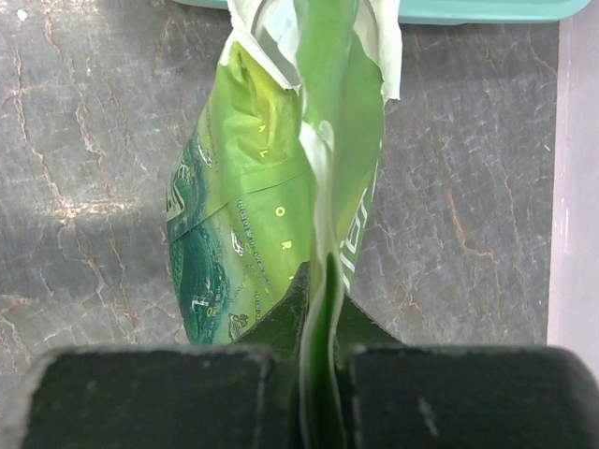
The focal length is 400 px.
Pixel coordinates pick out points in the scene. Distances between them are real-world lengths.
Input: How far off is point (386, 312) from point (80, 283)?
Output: approx. 30.6 centimetres
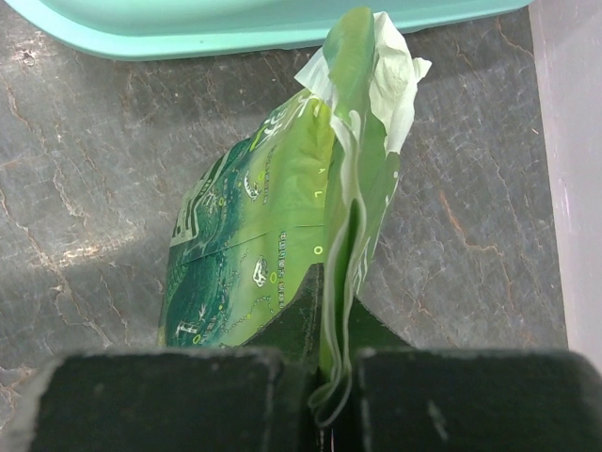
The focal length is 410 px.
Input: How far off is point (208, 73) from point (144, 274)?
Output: approx. 18.7 centimetres
